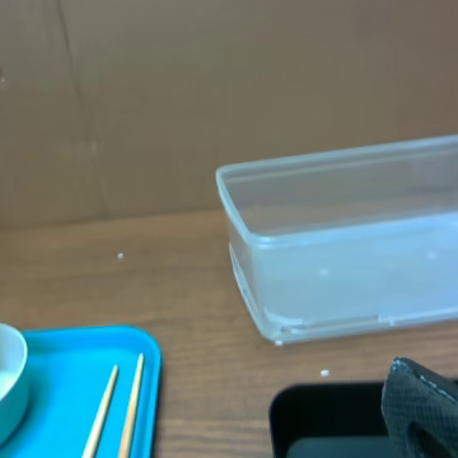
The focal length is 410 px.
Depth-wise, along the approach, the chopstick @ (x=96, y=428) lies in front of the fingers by 13.7 cm.
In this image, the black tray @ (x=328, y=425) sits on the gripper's right.
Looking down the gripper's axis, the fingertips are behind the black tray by 11.8 cm.
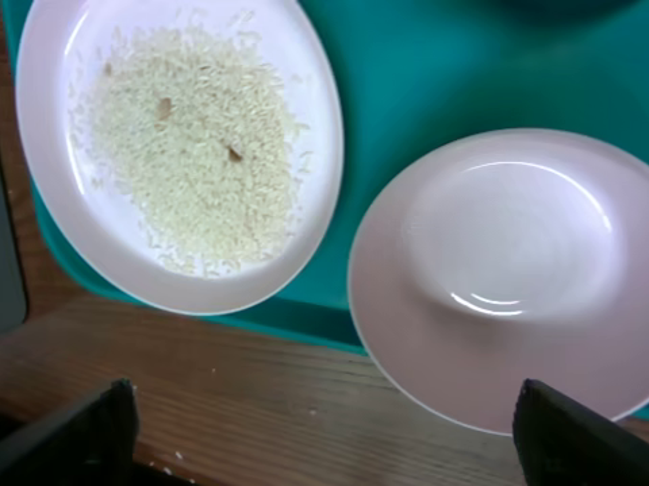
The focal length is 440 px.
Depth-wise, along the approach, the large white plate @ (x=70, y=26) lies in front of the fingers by 17.3 cm.
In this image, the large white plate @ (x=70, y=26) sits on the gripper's left.
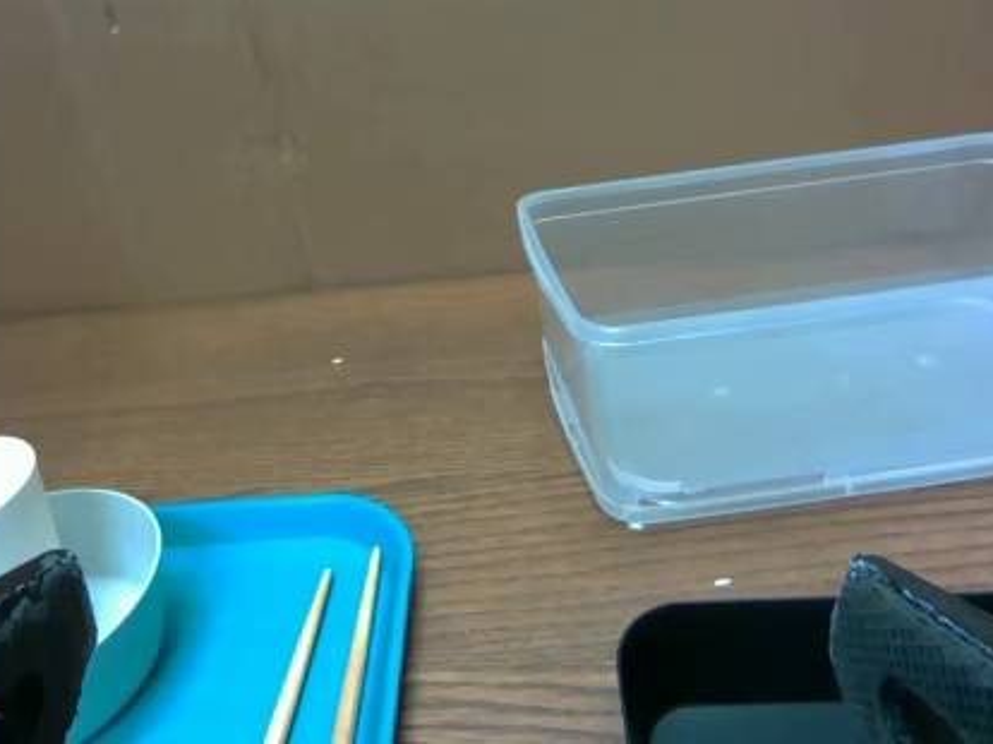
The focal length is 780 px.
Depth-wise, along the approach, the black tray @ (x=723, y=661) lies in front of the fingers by 11.9 cm.
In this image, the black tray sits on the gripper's right.
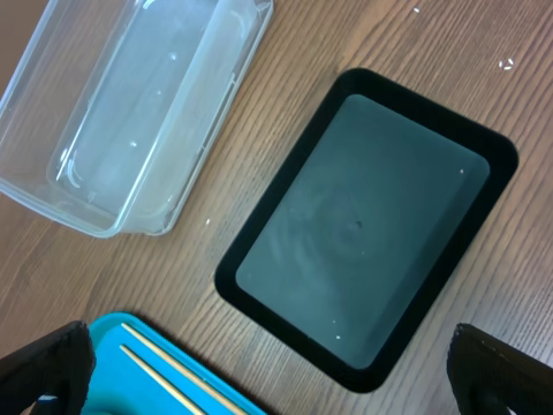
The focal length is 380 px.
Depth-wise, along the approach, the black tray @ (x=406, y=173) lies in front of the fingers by 29.3 cm.
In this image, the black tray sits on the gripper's right.
